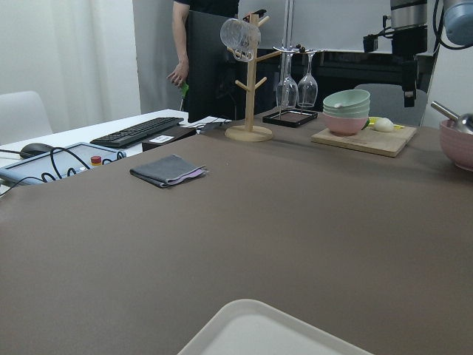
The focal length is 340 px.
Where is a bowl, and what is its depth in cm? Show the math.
Pixel: (342, 126)
Edges: (324, 123), (364, 125)
Size in the image = sqrt((364 - 324)**2 + (125 - 123)**2) = 40 px
Real size ~ 11.4 cm
Depth = focal length * real size / size in the image = 340 * 11.4 / 40 = 96.9 cm
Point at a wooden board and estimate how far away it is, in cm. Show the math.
Pixel: (370, 140)
Edges: (322, 143), (407, 141)
Size in the image = sqrt((407 - 322)**2 + (143 - 141)**2) = 85 px
Real size ~ 24.2 cm
Depth = focal length * real size / size in the image = 340 * 24.2 / 85 = 96.8 cm
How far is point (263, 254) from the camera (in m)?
0.486
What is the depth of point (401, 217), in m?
0.596
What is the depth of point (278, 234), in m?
0.534
